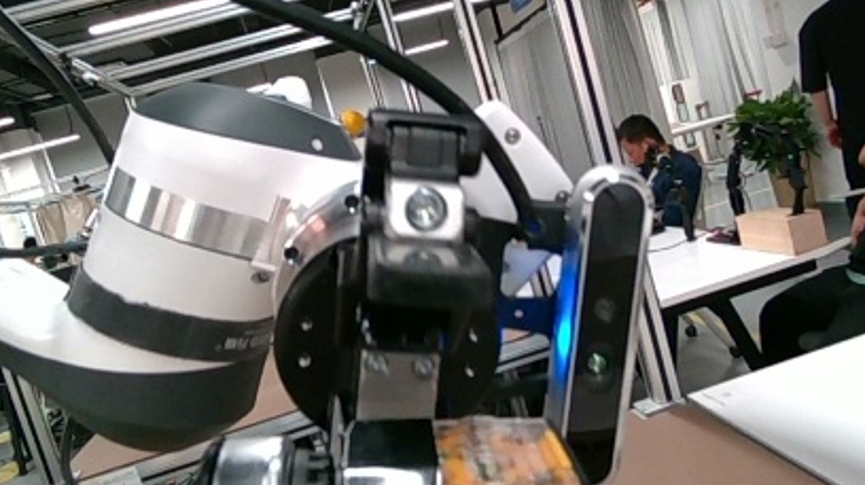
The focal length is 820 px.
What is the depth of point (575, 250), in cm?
22.7
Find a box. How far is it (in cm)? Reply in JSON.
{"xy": [774, 229], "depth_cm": 211.5}
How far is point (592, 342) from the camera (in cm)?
22.4
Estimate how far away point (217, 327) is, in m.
0.350
